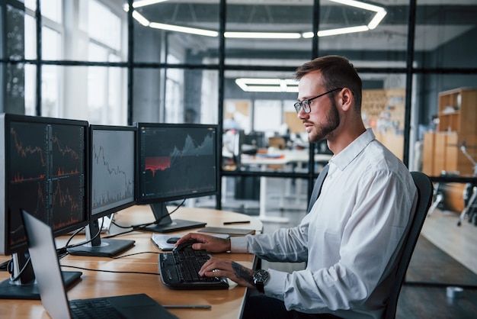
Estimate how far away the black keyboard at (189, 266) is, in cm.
158.8
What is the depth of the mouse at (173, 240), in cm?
207.2
